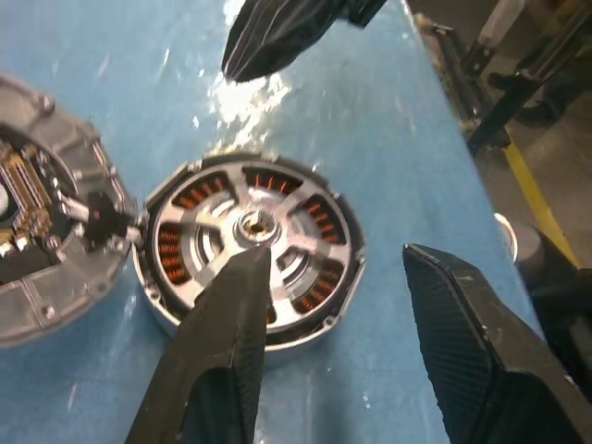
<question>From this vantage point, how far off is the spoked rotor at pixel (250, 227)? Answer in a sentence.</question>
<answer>The spoked rotor at pixel (250, 227) has a depth from the camera of 15.2 cm.</answer>
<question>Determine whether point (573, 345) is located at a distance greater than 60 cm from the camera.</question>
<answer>Nope.</answer>
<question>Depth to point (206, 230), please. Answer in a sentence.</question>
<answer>Seen from the camera, point (206, 230) lies at a depth of 14.9 cm.</answer>
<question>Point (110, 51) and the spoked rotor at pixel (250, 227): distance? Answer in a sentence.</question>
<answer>A straight line from point (110, 51) to the spoked rotor at pixel (250, 227) would be 18.6 cm long.</answer>
